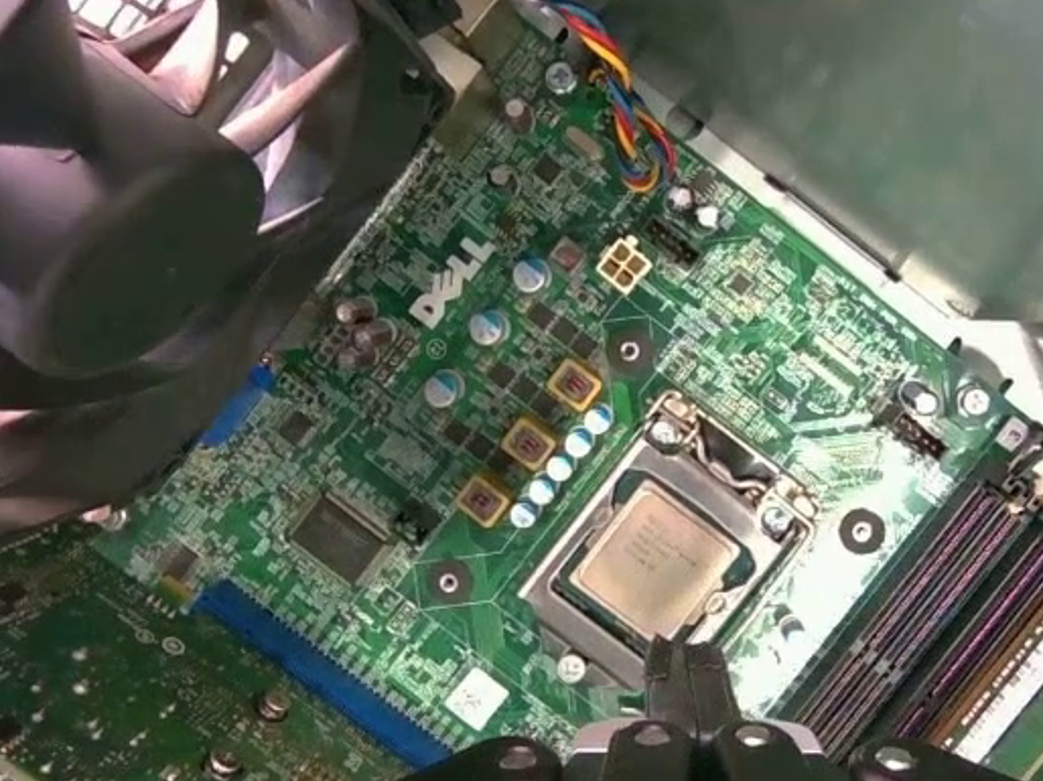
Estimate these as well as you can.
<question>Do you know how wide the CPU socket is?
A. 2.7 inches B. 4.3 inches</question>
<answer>A.</answer>
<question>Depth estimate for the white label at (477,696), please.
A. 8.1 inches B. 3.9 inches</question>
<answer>A.</answer>
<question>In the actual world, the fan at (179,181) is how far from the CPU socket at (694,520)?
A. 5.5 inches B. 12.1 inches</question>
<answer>A.</answer>
